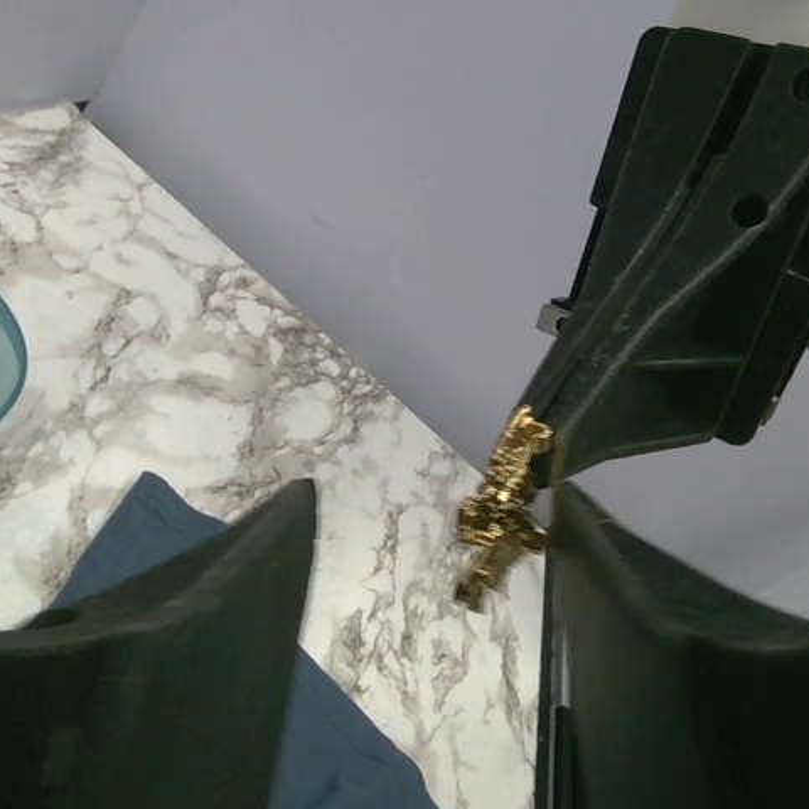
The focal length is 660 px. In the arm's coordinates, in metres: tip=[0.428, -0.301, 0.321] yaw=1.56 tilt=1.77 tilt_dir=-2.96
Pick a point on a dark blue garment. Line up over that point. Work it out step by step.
Dark blue garment: pixel (339, 762)
Where the gripper would land: (433, 495)
Offset right in the picture ≈ 0.166 m, after correcting for the viewing angle (in raw pixels, the point is left of the landing spot)
Offset up in the picture ≈ 0.113 m, after correcting for the viewing angle (in raw pixels, the point is below the landing spot)
Picture right, in the arm's axes = (cos(yaw), sin(yaw)) = (cos(1.56), sin(1.56)) = (0.011, 1.000)
Picture up, in the arm's axes = (-sin(yaw), cos(yaw)) = (-1.000, 0.011)
Move = offset right × picture right + offset up × picture up = 0.166 × (0.011, 1.000) + 0.113 × (-1.000, 0.011) = (-0.111, 0.167) m
New position = tip + move = (0.428, -0.301) + (-0.111, 0.167) = (0.317, -0.134) m
Distance to move = √((-0.111)² + 0.167²) = 0.201 m
Lined up before moving (within 0.02 m)? 0.201 ≥ 0.02, so no
